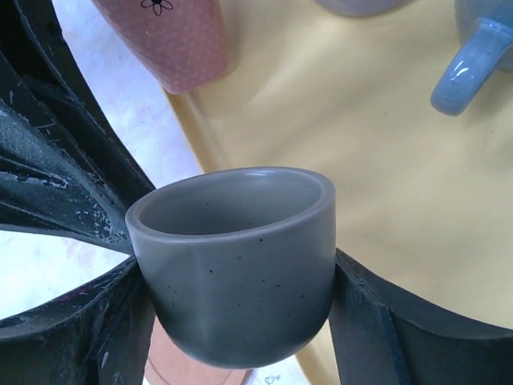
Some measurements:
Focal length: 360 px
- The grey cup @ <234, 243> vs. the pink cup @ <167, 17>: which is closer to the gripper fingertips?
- the grey cup
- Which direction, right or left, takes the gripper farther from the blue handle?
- left
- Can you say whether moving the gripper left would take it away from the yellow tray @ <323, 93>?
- yep
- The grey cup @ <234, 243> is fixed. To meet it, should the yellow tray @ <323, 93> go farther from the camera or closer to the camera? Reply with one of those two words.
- closer
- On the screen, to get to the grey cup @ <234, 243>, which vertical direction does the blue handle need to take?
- down
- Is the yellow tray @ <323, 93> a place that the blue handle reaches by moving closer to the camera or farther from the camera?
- farther
